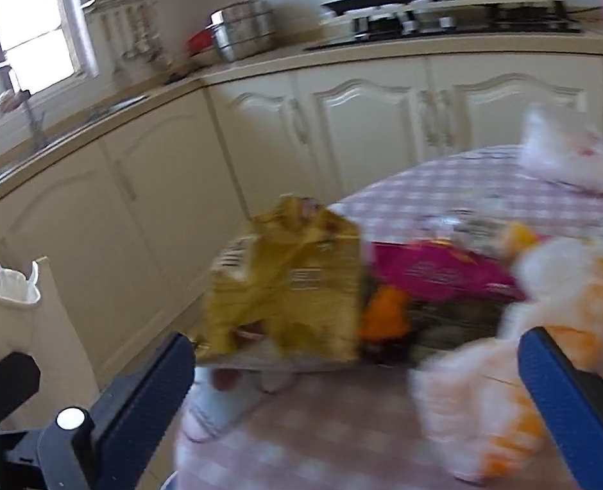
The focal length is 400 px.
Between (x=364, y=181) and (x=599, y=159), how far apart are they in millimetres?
864

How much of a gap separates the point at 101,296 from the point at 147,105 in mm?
602

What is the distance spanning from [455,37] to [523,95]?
19.6 cm

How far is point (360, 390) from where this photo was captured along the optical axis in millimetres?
205

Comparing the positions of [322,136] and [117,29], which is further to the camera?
[117,29]

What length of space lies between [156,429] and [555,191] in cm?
35.3

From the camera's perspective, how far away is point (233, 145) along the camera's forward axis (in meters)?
1.37

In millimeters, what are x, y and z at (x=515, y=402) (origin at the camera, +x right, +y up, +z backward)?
(80, -62, -127)

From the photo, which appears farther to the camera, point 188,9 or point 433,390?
point 188,9

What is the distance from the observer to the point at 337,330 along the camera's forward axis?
0.677 ft

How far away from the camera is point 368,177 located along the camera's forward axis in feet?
3.62

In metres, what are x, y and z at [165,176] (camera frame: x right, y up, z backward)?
(-0.450, 0.218, -1.229)

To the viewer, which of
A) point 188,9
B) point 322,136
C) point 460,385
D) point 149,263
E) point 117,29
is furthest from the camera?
point 188,9

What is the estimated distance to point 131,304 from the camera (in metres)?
1.20

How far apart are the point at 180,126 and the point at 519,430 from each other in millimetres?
1307

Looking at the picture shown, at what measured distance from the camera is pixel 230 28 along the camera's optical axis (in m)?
1.42

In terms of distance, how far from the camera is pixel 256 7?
140.2cm

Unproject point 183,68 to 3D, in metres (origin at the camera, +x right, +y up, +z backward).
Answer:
(-0.610, 0.853, -1.764)

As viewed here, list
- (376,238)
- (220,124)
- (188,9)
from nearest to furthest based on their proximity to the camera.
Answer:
(376,238)
(220,124)
(188,9)

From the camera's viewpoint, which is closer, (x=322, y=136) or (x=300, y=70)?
(x=300, y=70)

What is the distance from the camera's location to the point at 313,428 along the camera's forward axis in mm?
192

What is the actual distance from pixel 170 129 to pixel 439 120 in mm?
838

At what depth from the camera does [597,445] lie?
6.0cm
